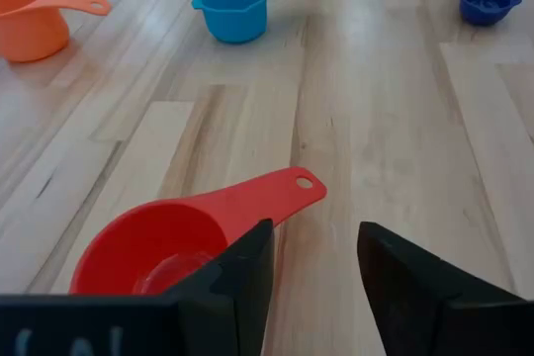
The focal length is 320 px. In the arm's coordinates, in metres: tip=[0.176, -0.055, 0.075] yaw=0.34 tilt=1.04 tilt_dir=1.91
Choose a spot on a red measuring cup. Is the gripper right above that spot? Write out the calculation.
Red measuring cup: at (171, 233)
Going straight down, the gripper lands at: (308, 318)
Error right in the image ≈ -0.080 m
Error up in the image ≈ 0.039 m
Image right, in the arm's axes = (cos(yaw), sin(yaw)) = (cos(0.34), sin(0.34)) = (0.943, 0.333)
Image up, in the arm's axes = (-sin(yaw), cos(yaw)) = (-0.333, 0.943)
Move = error right * image right + error up * image up = -0.080 * (0.943, 0.333) + 0.039 * (-0.333, 0.943) = (-0.088, 0.010) m
New position = tip + move = (0.176, -0.055) + (-0.088, 0.010) = (0.088, -0.045) m
Length of the move = sqrt((-0.088)^2 + 0.010^2) = 0.089 m
Lined up (within 0.02 m)? 0.089 >= 0.02, so no
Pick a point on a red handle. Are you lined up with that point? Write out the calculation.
Red handle: at (279, 193)
Going straight down, the gripper lands at: (308, 318)
Error right in the image ≈ -0.016 m
Error up in the image ≈ 0.059 m
Image right, in the arm's axes = (cos(yaw), sin(yaw)) = (cos(0.34), sin(0.34)) = (0.943, 0.333)
Image up, in the arm's axes = (-sin(yaw), cos(yaw)) = (-0.333, 0.943)
Move = error right * image right + error up * image up = -0.016 * (0.943, 0.333) + 0.059 * (-0.333, 0.943) = (-0.035, 0.050) m
New position = tip + move = (0.176, -0.055) + (-0.035, 0.050) = (0.141, -0.005) m
Length of the move = sqrt((-0.035)^2 + 0.050^2) = 0.061 m
Lined up (within 0.02 m)? 0.061 >= 0.02, so no
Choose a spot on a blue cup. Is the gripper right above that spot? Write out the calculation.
Blue cup: at (234, 16)
Going straight down, the gripper lands at: (308, 318)
Error right in the image ≈ -0.066 m
Error up in the image ≈ 0.273 m
Image right, in the arm's axes = (cos(yaw), sin(yaw)) = (cos(0.34), sin(0.34)) = (0.943, 0.333)
Image up, in the arm's axes = (-sin(yaw), cos(yaw)) = (-0.333, 0.943)
Move = error right * image right + error up * image up = -0.066 * (0.943, 0.333) + 0.273 * (-0.333, 0.943) = (-0.153, 0.235) m
New position = tip + move = (0.176, -0.055) + (-0.153, 0.235) = (0.023, 0.180) m
Length of the move = sqrt((-0.153)^2 + 0.235^2) = 0.280 m
Lined up (within 0.02 m)? 0.280 >= 0.02, so no
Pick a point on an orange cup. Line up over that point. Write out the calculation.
Orange cup: at (22, 28)
Going straight down, the gripper lands at: (308, 318)
Error right in the image ≈ -0.278 m
Error up in the image ≈ 0.263 m
Image right, in the arm's axes = (cos(yaw), sin(yaw)) = (cos(0.34), sin(0.34)) = (0.943, 0.333)
Image up, in the arm's axes = (-sin(yaw), cos(yaw)) = (-0.333, 0.943)
Move = error right * image right + error up * image up = -0.278 * (0.943, 0.333) + 0.263 * (-0.333, 0.943) = (-0.350, 0.155) m
New position = tip + move = (0.176, -0.055) + (-0.350, 0.155) = (-0.174, 0.100) m
Length of the move = sqrt((-0.350)^2 + 0.155^2) = 0.383 m
Lined up before moving (within 0.02 m)? 0.383 >= 0.02, so no
